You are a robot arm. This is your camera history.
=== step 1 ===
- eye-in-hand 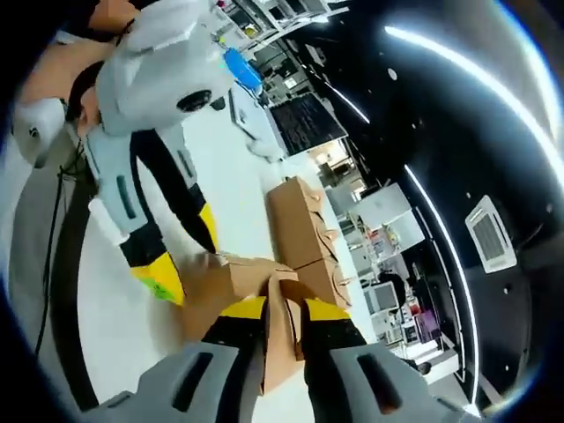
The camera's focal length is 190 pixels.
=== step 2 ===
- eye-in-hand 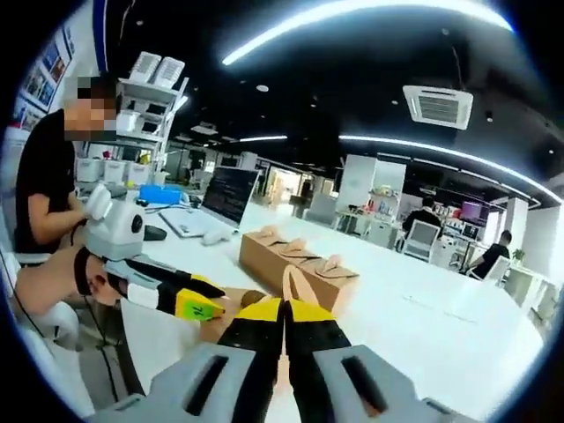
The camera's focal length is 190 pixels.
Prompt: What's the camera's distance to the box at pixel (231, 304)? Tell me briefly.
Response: It's 19.1 cm away.

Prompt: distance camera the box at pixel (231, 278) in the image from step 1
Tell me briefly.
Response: I'd estimate 12.1 cm.

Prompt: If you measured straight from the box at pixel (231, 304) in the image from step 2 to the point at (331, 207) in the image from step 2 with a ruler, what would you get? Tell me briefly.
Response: Around 329.6 cm, point to point.

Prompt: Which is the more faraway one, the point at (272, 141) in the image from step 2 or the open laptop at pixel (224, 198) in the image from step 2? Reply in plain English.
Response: Looks like the point at (272, 141) in the image from step 2.

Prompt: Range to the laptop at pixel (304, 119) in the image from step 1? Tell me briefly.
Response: I'd estimate 68.0 cm.

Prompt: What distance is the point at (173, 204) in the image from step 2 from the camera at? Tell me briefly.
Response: About 93.2 cm.

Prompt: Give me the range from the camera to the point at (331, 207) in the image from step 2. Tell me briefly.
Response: Maybe 334.9 cm.

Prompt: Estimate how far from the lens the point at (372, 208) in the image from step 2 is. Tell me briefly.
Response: I'd say 371.3 cm.

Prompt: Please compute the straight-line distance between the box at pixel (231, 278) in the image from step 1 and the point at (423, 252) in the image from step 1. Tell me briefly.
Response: approx 610.7 cm

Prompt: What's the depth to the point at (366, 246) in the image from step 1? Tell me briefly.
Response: Around 322.7 cm.

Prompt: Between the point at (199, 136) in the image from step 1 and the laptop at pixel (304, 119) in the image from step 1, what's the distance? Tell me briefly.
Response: It's about 51.5 cm.

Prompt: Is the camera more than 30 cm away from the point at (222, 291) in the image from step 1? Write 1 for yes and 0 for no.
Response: 0

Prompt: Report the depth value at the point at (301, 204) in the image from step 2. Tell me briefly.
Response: I'd say 527.3 cm.

